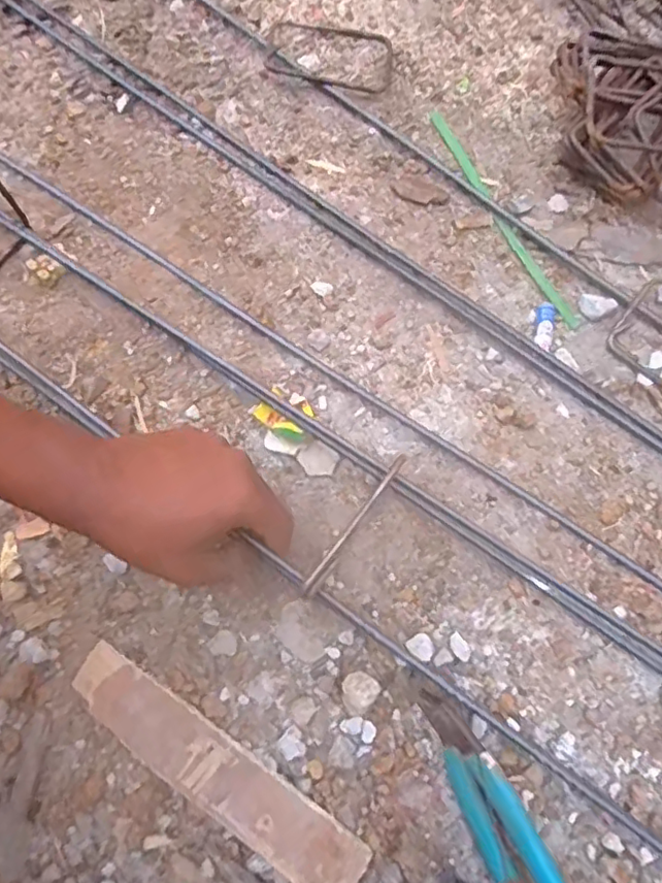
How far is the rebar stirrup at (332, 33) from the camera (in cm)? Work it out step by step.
Edge pixels: (267, 42), (392, 68)
True span ≈ 11.8 cm
Span in the image = √((392 - 267)² + (68 - 42)²) = 128 px
Focal length ≈ 620 px
Depth = focal length × true span / span in the image = 620 × 11.8 / 128 = 57.2 cm
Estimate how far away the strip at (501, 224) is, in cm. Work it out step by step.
Edge pixels: (430, 114), (574, 328)
True span ≈ 22.1 cm
Span in the image = √((574 - 430)² + (328 - 114)²) = 258 px
Depth = focal length × true span / span in the image = 620 × 22.1 / 258 = 53.1 cm
